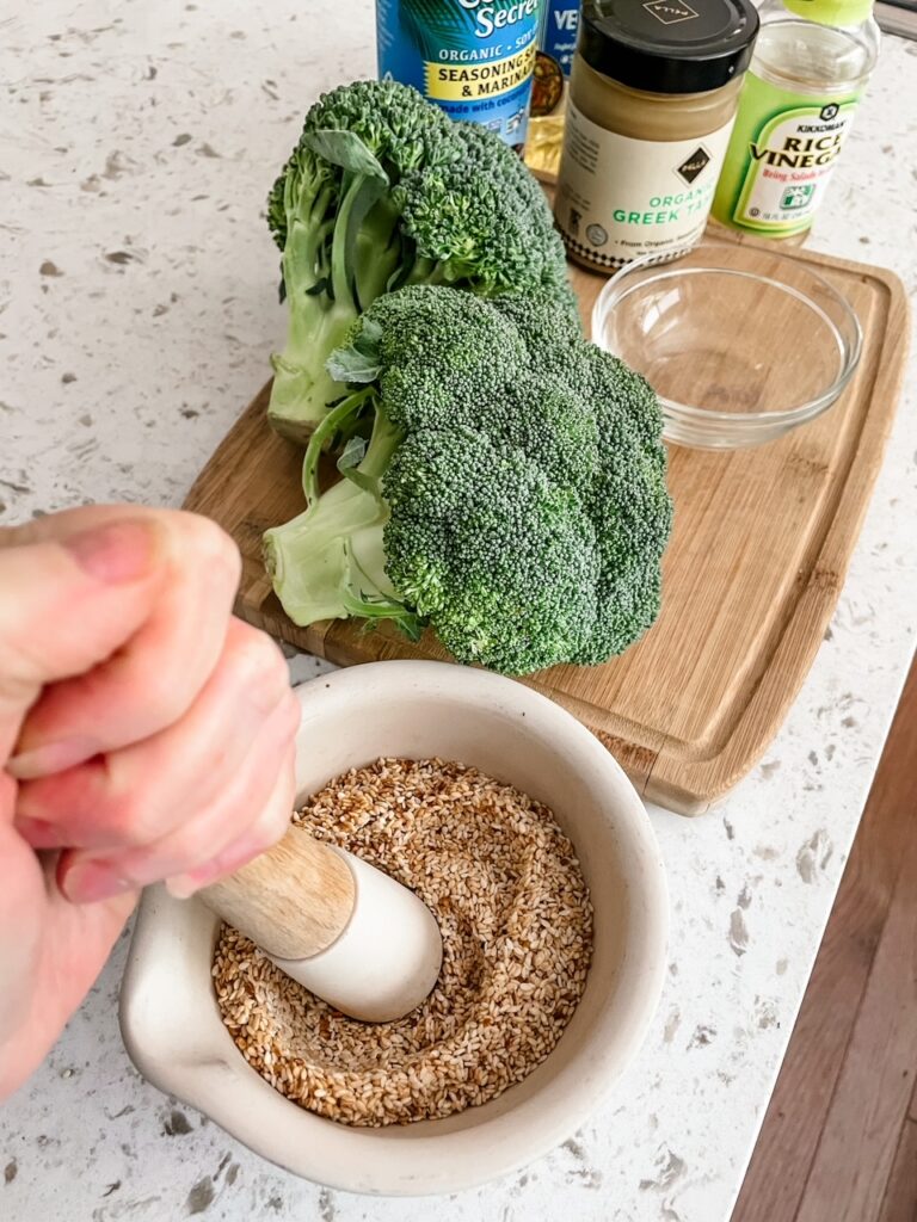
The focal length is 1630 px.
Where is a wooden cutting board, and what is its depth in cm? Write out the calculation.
Location: (709, 568)
Edge pixels: (245, 617), (851, 544)
Size in pixels = √((851 − 245)² + (617 − 544)²) = 610 px
Physical size ≈ 22.8 cm
Distance = focal length × physical size / size in pixels = 1630 × 22.8 / 610 = 60.9 cm
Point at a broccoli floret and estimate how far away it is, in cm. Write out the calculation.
Location: (481, 488)
Edge pixels: (339, 403), (658, 594)
Size in pixels = √((658 − 339)² + (594 − 403)²) = 372 px
Physical size ≈ 12.6 cm
Distance = focal length × physical size / size in pixels = 1630 × 12.6 / 372 = 55.2 cm
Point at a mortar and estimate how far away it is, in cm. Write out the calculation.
Location: (598, 1020)
Edge pixels: (250, 1146), (595, 739)
Size in pixels = √((595 − 250)² + (1146 − 739)²) = 534 px
Physical size ≈ 15.7 cm
Distance = focal length × physical size / size in pixels = 1630 × 15.7 / 534 = 47.9 cm
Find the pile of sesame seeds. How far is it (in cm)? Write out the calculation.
Location: (485, 950)
Edge pixels: (315, 1111), (531, 800)
Size in pixels = √((531 − 315)² + (1111 − 800)²) = 379 px
Physical size ≈ 12.0 cm
Distance = focal length × physical size / size in pixels = 1630 × 12.0 / 379 = 51.6 cm
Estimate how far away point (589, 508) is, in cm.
56.5
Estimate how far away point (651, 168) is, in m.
0.66
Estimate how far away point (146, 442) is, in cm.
65.1
